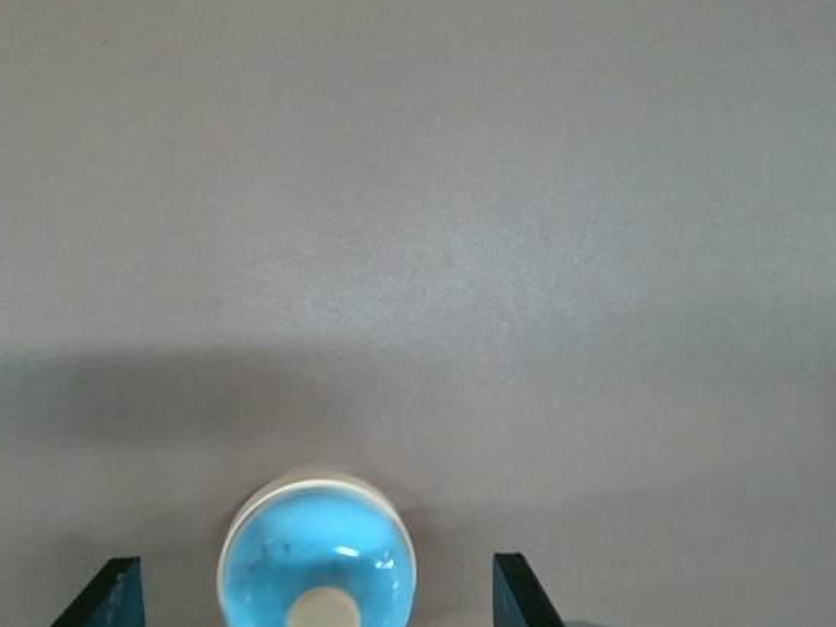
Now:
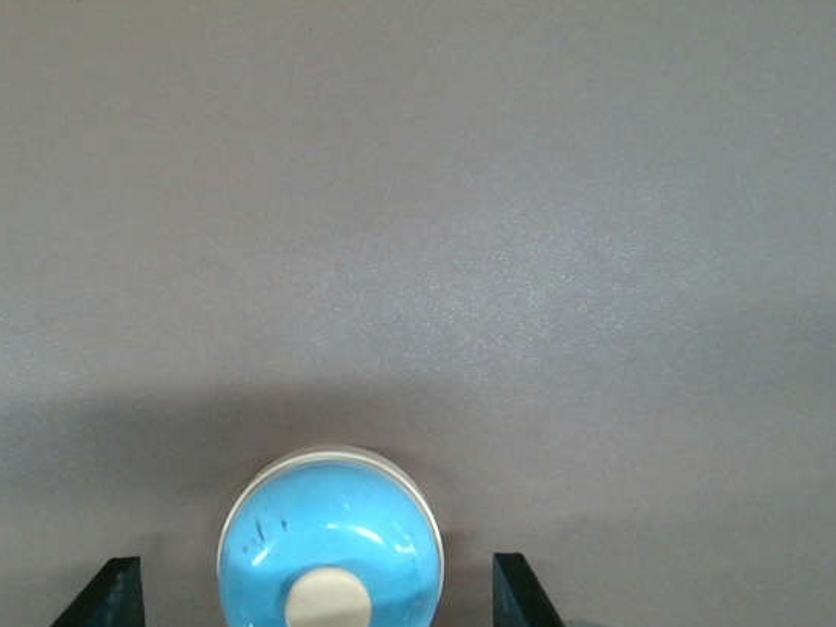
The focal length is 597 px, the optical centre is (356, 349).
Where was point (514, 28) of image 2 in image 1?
[499, 101]
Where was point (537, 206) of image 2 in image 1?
[510, 264]
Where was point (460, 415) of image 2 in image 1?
[434, 446]
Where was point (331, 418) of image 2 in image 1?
[320, 445]
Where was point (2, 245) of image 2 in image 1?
[15, 273]
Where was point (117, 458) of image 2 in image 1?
[123, 476]
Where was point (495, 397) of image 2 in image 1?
[465, 431]
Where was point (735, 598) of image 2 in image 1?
[652, 603]
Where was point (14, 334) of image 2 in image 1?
[26, 358]
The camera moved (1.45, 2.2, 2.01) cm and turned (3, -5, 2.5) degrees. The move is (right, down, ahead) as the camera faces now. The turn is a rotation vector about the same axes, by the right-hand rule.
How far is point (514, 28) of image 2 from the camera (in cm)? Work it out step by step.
Same point in image 1: (499, 101)
Lens distortion: small
Without the rotation = (499, 101) rotated by (-3, 5, -2.5) degrees = (541, 124)
Shift in y = 124 - 28 = 96 px
Pixels from centre = 124 - 349 = -225 px
Depth = (focal length * move down - pixels from centre * move ahead) / shift = (597 * 2.2 - (-225) * 2.01) / 96 = (1313.4 - (-452.25)) / 96 = 1765.65 / 96 = 18.4 cm
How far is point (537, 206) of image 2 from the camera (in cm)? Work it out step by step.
Same point in image 1: (510, 264)
Lens distortion: small
Without the rotation = (510, 264) rotated by (-3, 5, -2.5) degrees = (562, 286)
Shift in y = 286 - 206 = 80 px
Pixels from centre = 286 - 349 = -63 px
Depth = (focal length * move down - pixels from centre * move ahead) / shift = (597 * 2.2 - (-63) * 2.01) / 80 = (1313.4 - (-126.63)) / 80 = 1440.03 / 80 = 18.0 cm
